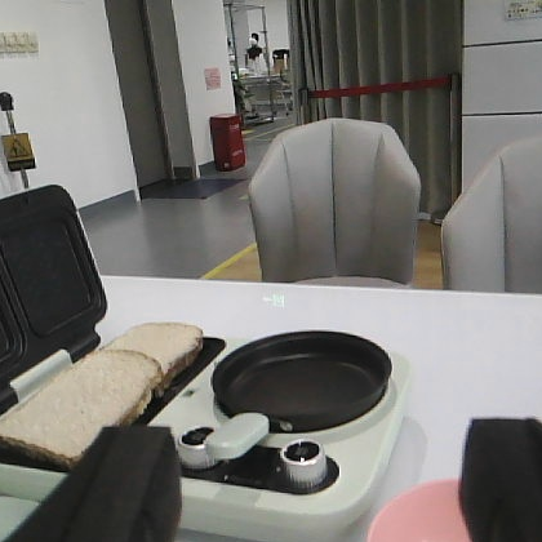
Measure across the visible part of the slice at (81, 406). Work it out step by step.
Physical size ≈ 13.1 cm
Endpoints: (24, 450), (147, 357)
Size in the image = √((147 - 24)² + (450 - 357)²) = 154 px
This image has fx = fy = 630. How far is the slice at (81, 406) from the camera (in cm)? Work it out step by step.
Depth = focal length × physical size / size in the image = 630 × 13.1 / 154 = 53.6 cm
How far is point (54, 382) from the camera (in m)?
0.578
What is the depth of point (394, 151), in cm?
176.3
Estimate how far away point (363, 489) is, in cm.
43.8
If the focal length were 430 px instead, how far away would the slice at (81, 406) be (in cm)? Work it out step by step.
Depth = focal length × physical size / size in the image = 430 × 13.1 / 154 = 36.6 cm
